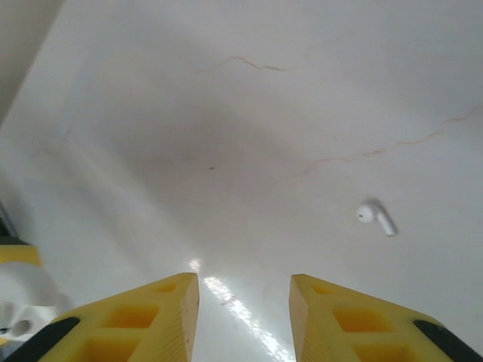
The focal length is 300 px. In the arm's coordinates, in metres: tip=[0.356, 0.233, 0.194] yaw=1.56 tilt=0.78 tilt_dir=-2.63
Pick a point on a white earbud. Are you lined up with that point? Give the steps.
White earbud: pixel (370, 211)
Going straight down, the gripper lands at: (336, 256)
Error right in the image ~ 0.029 m
Error up in the image ~ 0.036 m
Image right, in the arm's axes = (cos(yaw), sin(yaw)) = (cos(1.56), sin(1.56)) = (0.011, 1.000)
Image up, in the arm's axes = (-sin(yaw), cos(yaw)) = (-1.000, 0.011)
Move = error right * image right + error up * image up = 0.029 * (0.011, 1.000) + 0.036 * (-1.000, 0.011) = (-0.036, 0.029) m
New position = tip + move = (0.356, 0.233) + (-0.036, 0.029) = (0.320, 0.262) m
Distance to move = sqrt((-0.036)**2 + 0.029**2) = 0.046 m
Lined up (within 0.02 m)? 0.046 >= 0.02, so no
